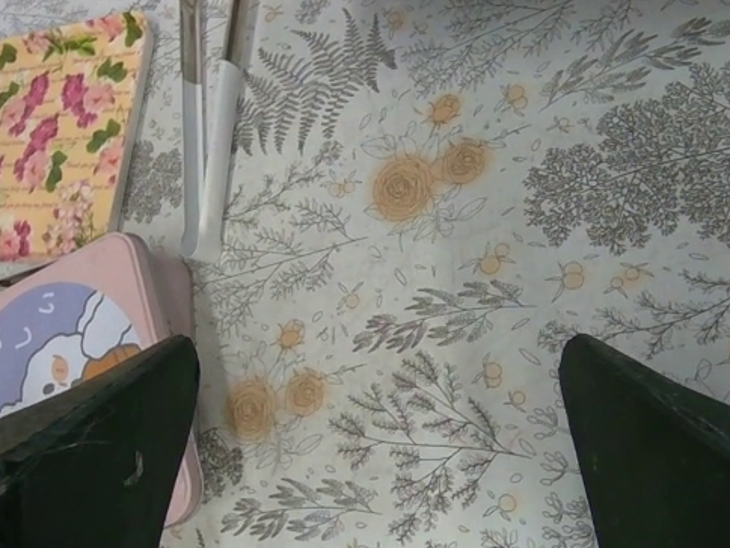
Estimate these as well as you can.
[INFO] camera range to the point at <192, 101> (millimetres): 498
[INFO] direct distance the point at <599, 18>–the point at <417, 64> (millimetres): 115
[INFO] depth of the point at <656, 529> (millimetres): 97
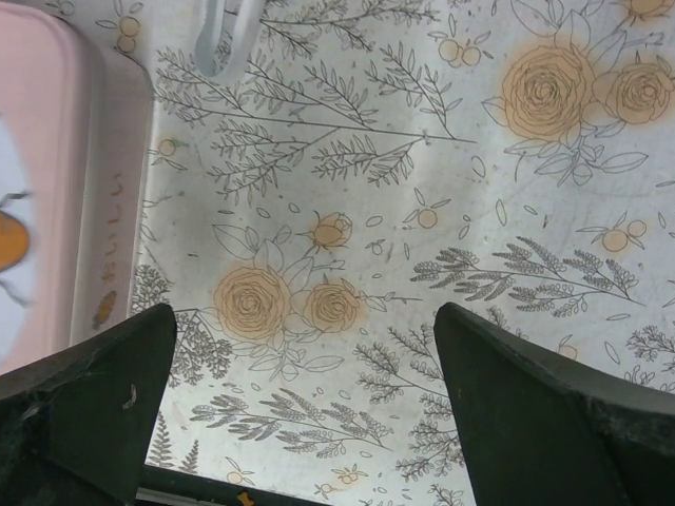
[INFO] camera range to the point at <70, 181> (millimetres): 165
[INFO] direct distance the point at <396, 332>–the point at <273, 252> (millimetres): 74
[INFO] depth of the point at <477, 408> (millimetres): 115
